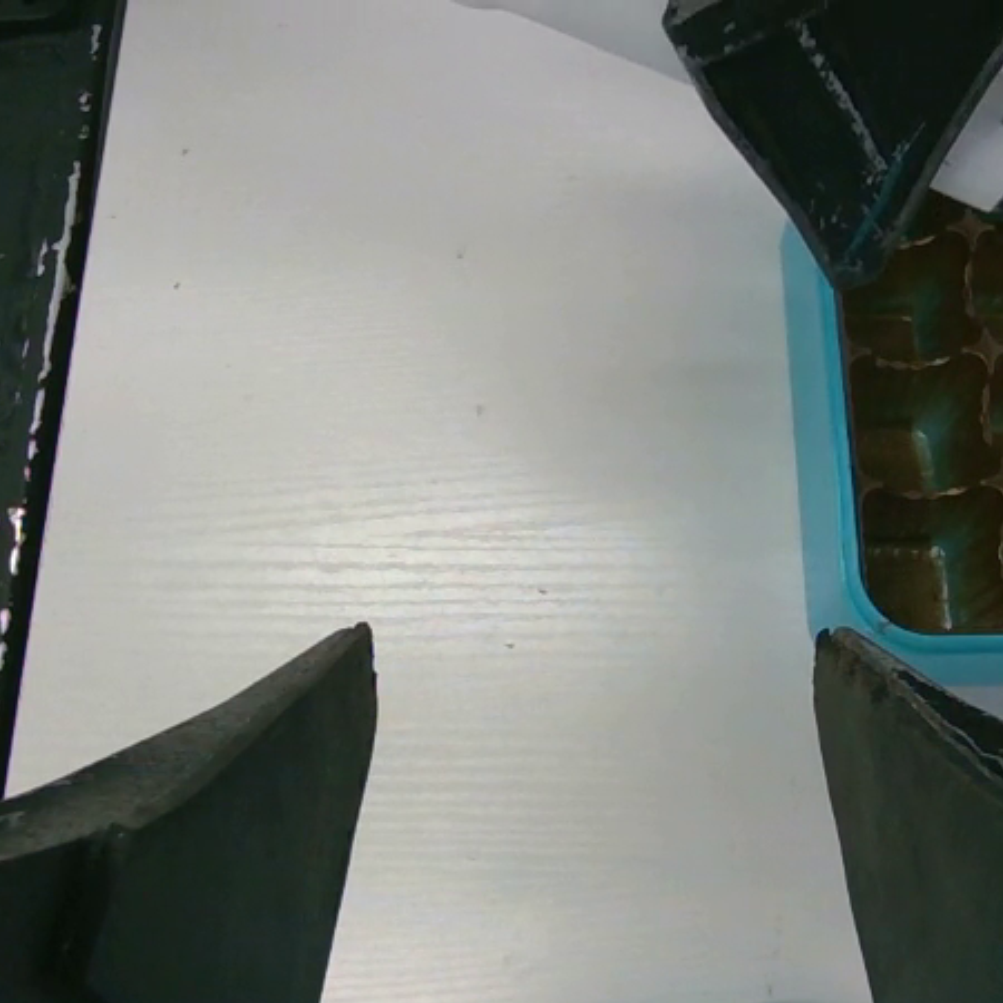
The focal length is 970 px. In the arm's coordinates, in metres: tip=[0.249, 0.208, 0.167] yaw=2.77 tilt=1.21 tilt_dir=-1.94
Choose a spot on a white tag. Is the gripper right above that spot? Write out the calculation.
White tag: pixel (990, 154)
Spot straight below the gripper: (598, 756)
Gap right in the image ≈ 0.088 m
Gap up in the image ≈ 0.118 m
Image right, in the arm's axes = (cos(yaw), sin(yaw)) = (cos(2.77), sin(2.77)) = (-0.932, 0.363)
Image up, in the arm's axes = (-sin(yaw), cos(yaw)) = (-0.363, -0.932)
Move = gap right × image right + gap up × image up = 0.088 × (-0.932, 0.363) + 0.118 × (-0.363, -0.932) = (-0.125, -0.078) m
Goal = tip + move = (0.249, 0.208) + (-0.125, -0.078) = (0.124, 0.130) m
Length of the move = √((-0.125)² + (-0.078)²) = 0.147 m
Lined up (within 0.02 m)? 0.147 ≥ 0.02, so no
